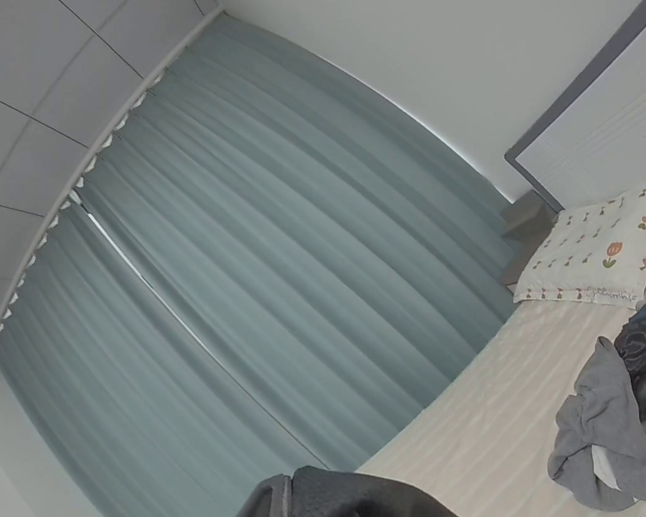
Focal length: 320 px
Order the point at (524, 501) and the point at (195, 221) by distance to the camera: which is closest?
Between the point at (524, 501) and the point at (195, 221), the one more in the foreground is the point at (524, 501).
Order the point at (309, 116) and the point at (347, 440) by distance to the camera: which is closest?
Between the point at (309, 116) and the point at (347, 440), the one more in the foreground is the point at (347, 440).
Depth estimate for the point at (22, 221), please.
In camera coordinates, the point at (22, 221) has a depth of 1.67 m.
How far away from the viewer does the point at (394, 421) sit?
The point at (394, 421) appears at a camera distance of 1.50 m.
